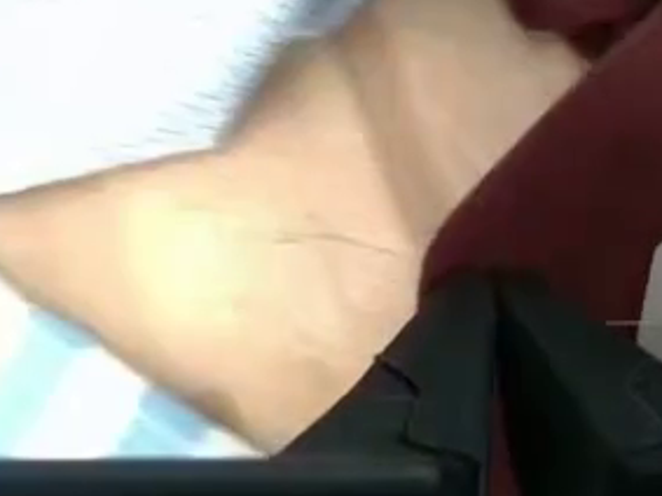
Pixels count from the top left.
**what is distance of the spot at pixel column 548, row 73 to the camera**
14.7 centimetres

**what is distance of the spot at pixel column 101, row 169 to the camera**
16.5 centimetres

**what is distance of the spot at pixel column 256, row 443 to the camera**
15.3 centimetres

